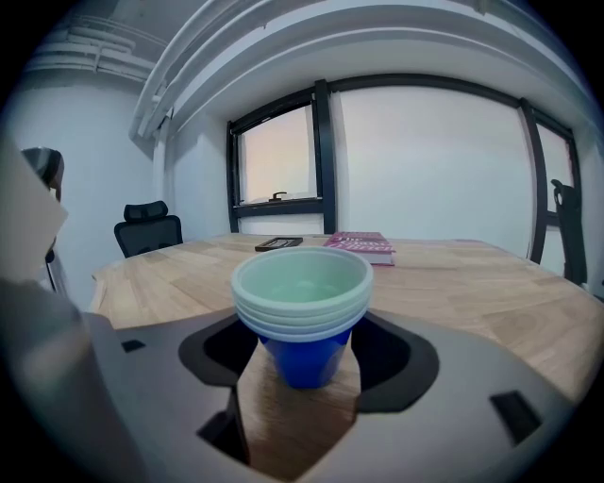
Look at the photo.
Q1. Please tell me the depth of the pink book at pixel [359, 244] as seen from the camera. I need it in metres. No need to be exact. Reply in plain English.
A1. In camera coordinates, the pink book at pixel [359, 244] has a depth of 0.33 meters.

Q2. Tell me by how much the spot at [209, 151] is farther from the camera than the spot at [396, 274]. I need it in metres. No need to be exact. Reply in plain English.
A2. From the viewpoint, the spot at [209, 151] is farther than the spot at [396, 274] by approximately 0.77 meters.

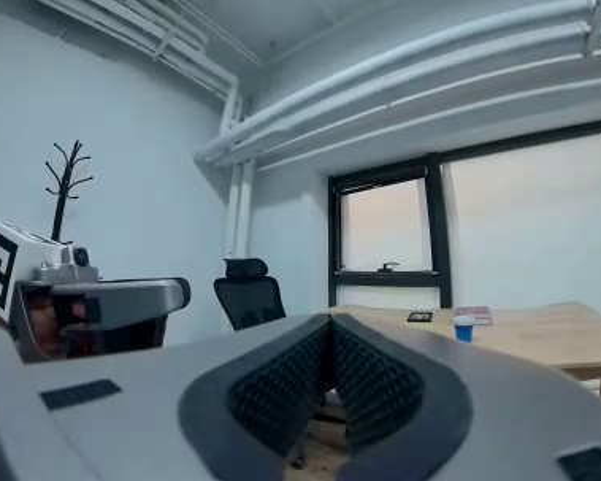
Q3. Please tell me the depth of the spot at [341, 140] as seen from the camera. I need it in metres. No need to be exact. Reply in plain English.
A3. In camera coordinates, the spot at [341, 140] has a depth of 1.78 meters.

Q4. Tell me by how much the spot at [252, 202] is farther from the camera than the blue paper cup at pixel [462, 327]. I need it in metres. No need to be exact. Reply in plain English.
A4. From the viewpoint, the spot at [252, 202] is farther than the blue paper cup at pixel [462, 327] by approximately 1.77 meters.

